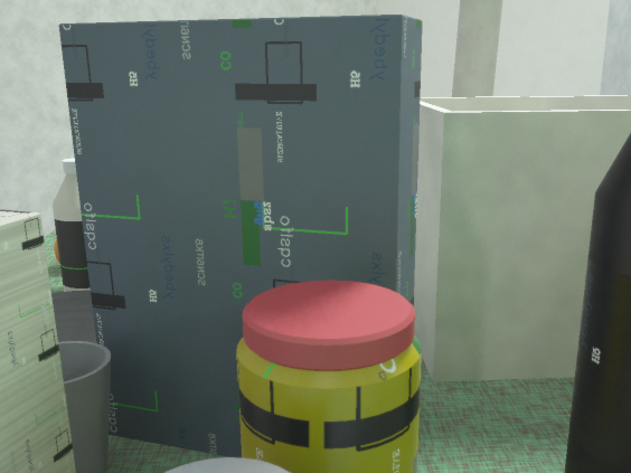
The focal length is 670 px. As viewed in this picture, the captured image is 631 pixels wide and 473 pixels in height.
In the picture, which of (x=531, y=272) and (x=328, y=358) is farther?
(x=531, y=272)

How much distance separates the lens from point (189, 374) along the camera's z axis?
44.1cm

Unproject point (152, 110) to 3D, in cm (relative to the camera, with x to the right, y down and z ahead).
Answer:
(-9.7, -7.5, 40.1)

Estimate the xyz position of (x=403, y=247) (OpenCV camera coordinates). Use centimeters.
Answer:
(5.1, 0.7, 38.9)

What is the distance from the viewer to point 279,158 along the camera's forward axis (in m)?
0.382

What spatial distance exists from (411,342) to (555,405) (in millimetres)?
266

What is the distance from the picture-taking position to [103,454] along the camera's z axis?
425mm

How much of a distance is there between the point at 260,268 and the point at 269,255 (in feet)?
0.036

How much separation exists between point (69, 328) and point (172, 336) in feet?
0.901

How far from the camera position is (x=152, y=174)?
0.412 metres

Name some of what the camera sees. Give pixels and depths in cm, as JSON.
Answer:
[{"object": "box", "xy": [233, 191], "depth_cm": 39.7}, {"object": "jar", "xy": [339, 418], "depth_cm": 27.9}]

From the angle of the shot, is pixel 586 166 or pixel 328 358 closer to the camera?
pixel 328 358

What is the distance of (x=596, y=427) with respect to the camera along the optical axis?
0.368 meters

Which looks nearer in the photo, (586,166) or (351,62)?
(351,62)

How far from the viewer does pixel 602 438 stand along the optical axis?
36.6 centimetres

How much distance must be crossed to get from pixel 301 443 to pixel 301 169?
0.159 metres

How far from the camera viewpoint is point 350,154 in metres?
0.368

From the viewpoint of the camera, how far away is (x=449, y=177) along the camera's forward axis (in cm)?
50.6
